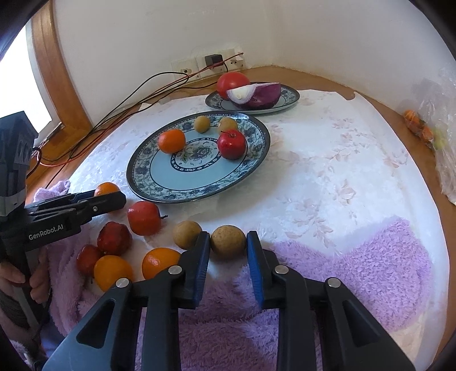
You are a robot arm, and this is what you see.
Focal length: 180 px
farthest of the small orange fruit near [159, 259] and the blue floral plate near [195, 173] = The blue floral plate.
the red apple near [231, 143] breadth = 3 centimeters.
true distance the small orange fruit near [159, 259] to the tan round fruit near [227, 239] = 5 centimeters.
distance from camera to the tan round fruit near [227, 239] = 11 centimeters.
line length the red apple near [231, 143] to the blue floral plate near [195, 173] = 5 centimeters.
